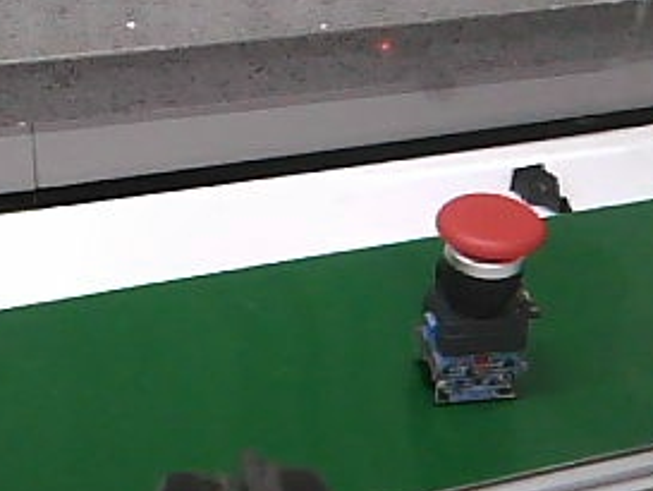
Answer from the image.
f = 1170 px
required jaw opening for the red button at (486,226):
0.038 m.
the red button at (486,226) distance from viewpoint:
0.415 m.
